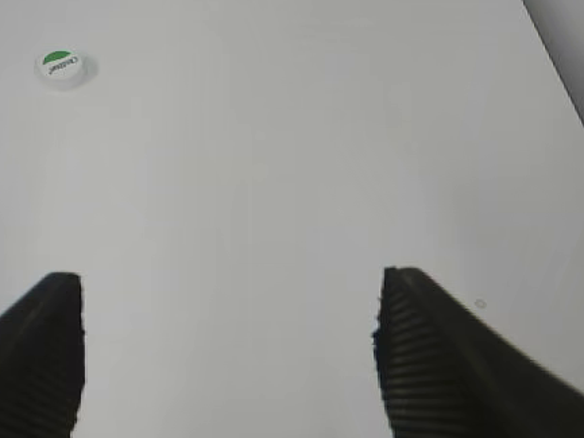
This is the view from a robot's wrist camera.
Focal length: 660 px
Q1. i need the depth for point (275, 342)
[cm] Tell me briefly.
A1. Estimated at 36.8 cm.

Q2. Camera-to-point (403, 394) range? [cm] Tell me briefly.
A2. The camera is 11.2 cm from point (403, 394).

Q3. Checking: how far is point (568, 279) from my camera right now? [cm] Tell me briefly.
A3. About 41.5 cm.

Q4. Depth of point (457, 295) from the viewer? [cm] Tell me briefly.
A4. It's about 39.9 cm away.

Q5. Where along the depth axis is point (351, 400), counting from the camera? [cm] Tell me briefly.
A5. Estimated at 35.7 cm.

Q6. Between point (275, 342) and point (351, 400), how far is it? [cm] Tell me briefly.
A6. My estimate is 4.9 cm.

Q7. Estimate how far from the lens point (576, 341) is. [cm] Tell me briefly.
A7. 39.3 cm or so.

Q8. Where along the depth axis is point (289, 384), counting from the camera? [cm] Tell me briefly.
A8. Point (289, 384) sits about 35.7 cm away.

